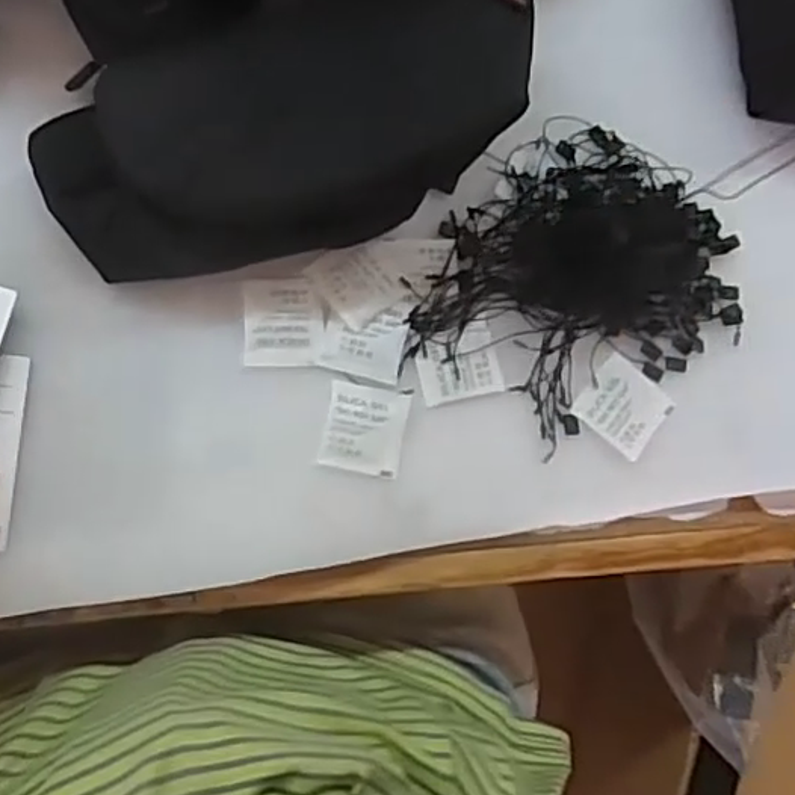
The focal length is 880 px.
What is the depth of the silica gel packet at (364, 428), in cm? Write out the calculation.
Opposite edges: (372, 386), (354, 473)
Real size ≈ 4.2 cm
Size in the image = √((372 − 354)² + (473 − 386)²) = 89 px
Distance = focal length × real size / size in the image = 880 × 4.2 / 89 = 41.5 cm
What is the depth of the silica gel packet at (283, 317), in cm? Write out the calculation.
Opposite edges: (283, 278), (283, 368)
Real size ≈ 4.3 cm
Size in the image = 368 − 278 = 90 px
Distance = focal length × real size / size in the image = 880 × 4.3 / 90 = 42.0 cm
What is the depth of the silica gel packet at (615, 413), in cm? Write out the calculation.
Opposite edges: (595, 369), (664, 421)
Real size ≈ 4.3 cm
Size in the image = √((664 − 595)² + (421 − 369)²) = 86 px
Distance = focal length × real size / size in the image = 880 × 4.3 / 86 = 44.0 cm
